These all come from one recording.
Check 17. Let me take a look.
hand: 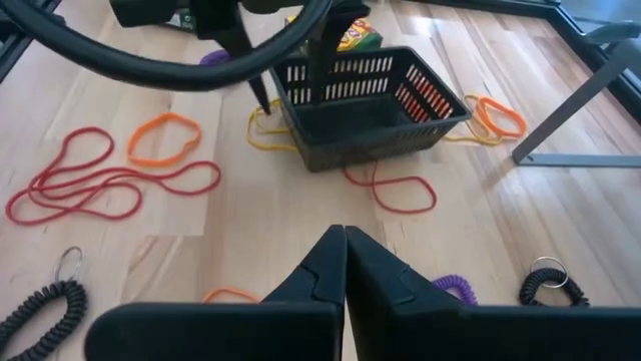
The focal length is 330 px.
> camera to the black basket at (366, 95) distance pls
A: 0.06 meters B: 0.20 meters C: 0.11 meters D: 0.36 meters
D
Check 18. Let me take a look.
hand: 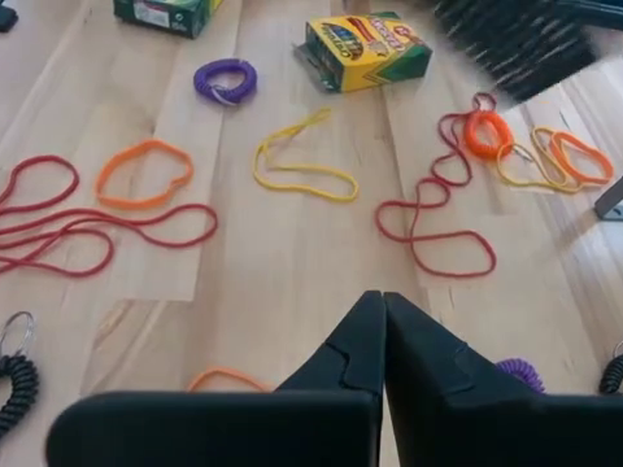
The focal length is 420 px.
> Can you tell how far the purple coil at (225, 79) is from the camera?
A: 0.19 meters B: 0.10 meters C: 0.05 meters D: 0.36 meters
D
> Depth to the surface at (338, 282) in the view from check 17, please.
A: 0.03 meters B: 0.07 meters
B
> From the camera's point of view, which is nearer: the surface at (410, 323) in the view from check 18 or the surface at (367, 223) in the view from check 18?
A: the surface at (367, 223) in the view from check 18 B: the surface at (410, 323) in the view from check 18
B
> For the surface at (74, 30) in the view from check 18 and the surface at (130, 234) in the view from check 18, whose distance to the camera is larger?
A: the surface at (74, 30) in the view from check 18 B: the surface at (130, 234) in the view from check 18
A
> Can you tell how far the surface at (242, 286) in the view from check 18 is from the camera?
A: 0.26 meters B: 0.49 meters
A
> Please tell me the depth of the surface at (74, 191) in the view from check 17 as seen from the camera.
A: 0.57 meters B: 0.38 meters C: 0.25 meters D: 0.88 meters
C
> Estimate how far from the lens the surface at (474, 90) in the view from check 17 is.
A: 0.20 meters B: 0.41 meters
B
